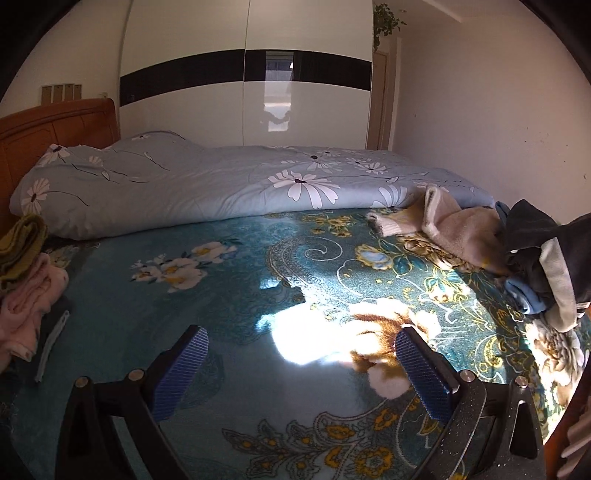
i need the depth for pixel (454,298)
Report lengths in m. ~0.327 meters.
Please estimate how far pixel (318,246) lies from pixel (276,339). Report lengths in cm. ~23.5 centimeters.
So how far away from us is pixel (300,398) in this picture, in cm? ~21.0 centimeters.
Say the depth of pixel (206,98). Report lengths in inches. ~50.7 inches.
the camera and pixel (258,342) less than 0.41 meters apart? Yes.
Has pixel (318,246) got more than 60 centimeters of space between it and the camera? No.
